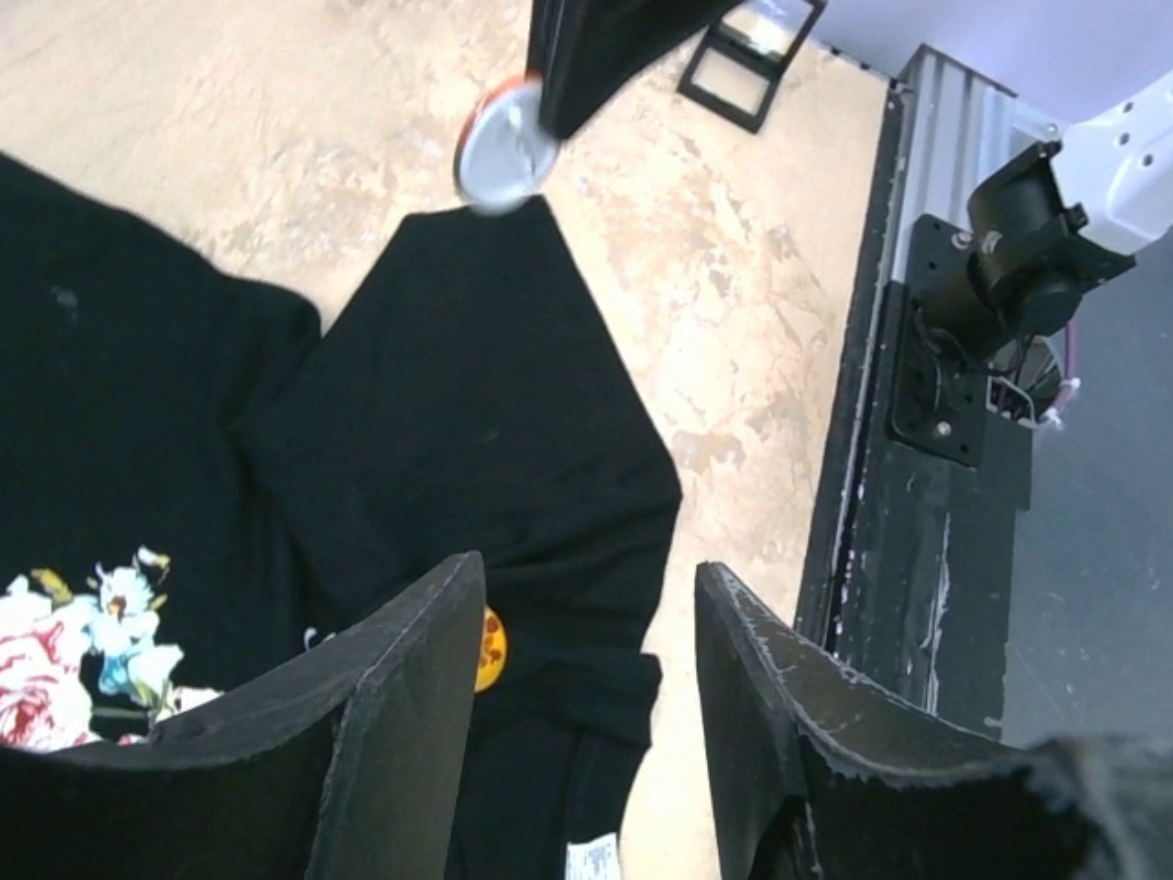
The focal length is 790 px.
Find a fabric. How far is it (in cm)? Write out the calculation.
Position in the image: (495, 457)
Edge pixels: (367, 278), (623, 806)
Apparent span = sqrt((623 - 367)^2 + (806 - 278)^2) = 587 px
Actual span: about 31.0 cm
Depth = focal length * actual span / apparent span = 790 * 31.0 / 587 = 41.7 cm
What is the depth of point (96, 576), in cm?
35.3
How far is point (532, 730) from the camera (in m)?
0.384
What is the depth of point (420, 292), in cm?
45.2
